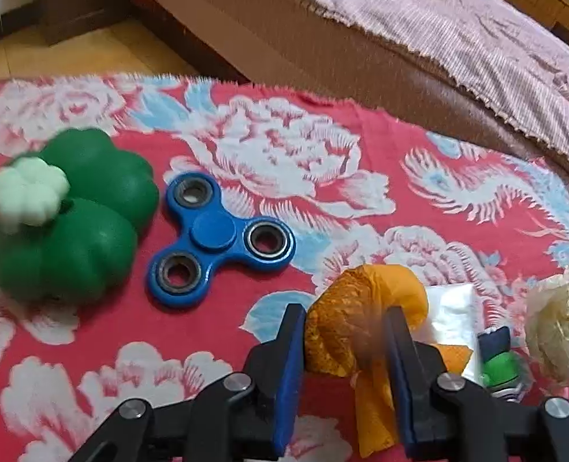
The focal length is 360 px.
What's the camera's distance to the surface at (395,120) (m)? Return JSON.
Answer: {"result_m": 0.266}
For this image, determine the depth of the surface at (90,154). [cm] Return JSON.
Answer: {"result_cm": 15.0}
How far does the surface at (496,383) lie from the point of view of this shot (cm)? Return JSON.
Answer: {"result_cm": 13.9}
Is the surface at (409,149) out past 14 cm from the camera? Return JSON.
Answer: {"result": true}
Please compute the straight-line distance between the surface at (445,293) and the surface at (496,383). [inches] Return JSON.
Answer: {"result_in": 2.2}
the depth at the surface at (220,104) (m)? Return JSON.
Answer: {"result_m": 0.232}
